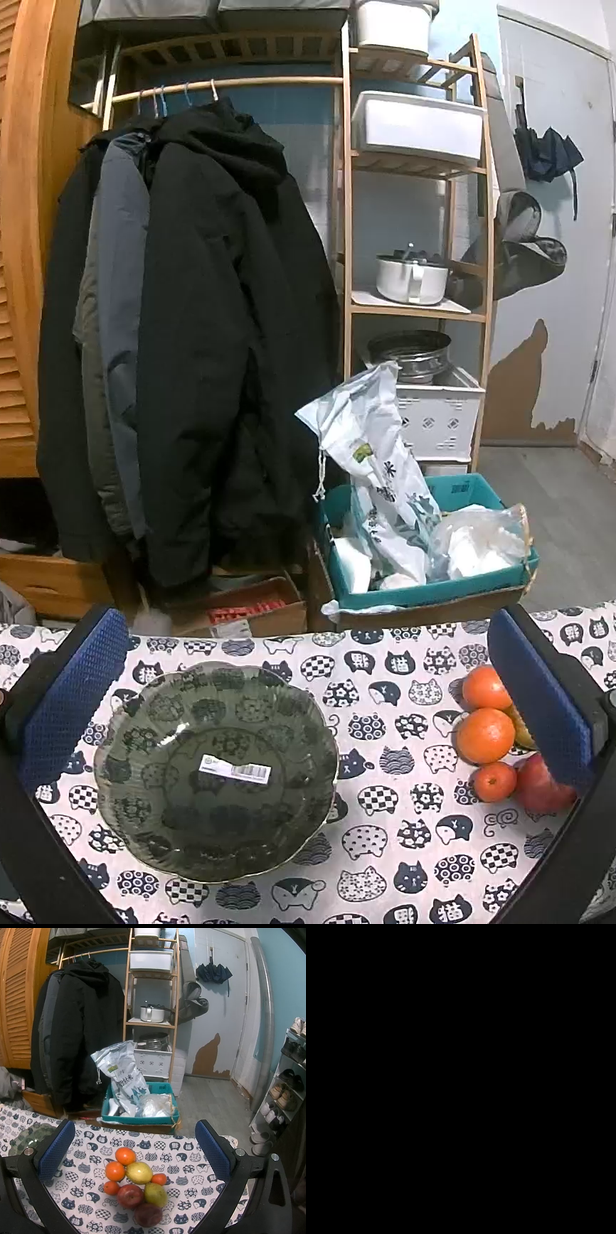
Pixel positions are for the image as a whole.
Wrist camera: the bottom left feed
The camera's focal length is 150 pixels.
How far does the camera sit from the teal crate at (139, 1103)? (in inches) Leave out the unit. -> 26.7
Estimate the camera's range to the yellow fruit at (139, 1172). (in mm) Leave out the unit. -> 338
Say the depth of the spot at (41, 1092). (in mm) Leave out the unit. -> 669
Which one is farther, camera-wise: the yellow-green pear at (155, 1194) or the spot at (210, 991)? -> spot at (210, 991)
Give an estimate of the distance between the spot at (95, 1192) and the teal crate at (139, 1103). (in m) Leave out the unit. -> 0.445
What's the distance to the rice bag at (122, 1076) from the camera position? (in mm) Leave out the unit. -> 682
